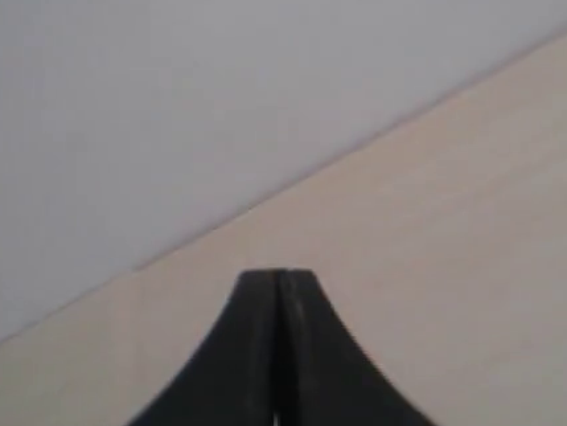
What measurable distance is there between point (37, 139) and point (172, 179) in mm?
113

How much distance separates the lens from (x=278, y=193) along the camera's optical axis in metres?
0.589

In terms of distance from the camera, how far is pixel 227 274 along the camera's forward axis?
57.6cm

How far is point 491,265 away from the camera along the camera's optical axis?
433mm

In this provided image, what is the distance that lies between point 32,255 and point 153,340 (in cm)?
13.6

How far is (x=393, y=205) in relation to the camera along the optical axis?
0.507 meters

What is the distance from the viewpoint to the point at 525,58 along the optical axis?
506 millimetres

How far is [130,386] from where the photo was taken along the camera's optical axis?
0.576 meters

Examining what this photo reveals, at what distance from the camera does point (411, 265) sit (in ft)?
1.539

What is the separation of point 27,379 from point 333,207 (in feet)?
1.190

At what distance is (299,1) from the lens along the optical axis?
1.386 feet

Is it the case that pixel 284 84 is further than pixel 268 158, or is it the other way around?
pixel 268 158

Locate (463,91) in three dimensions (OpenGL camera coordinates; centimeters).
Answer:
(14.6, 9.8, -52.4)

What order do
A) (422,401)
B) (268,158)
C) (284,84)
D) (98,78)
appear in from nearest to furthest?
(422,401)
(98,78)
(284,84)
(268,158)

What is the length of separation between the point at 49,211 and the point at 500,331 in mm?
366

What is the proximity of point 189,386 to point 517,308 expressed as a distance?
1.192ft

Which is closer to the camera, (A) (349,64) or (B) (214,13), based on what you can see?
(B) (214,13)

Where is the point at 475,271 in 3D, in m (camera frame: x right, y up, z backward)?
(0.126, -0.038, -0.437)

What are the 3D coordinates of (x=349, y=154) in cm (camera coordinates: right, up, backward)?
(5.7, 5.1, -56.1)

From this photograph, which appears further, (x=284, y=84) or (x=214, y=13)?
(x=284, y=84)

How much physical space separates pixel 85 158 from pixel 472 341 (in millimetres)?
311

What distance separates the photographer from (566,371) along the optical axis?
0.374 m

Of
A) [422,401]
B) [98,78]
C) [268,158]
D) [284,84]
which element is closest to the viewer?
[422,401]
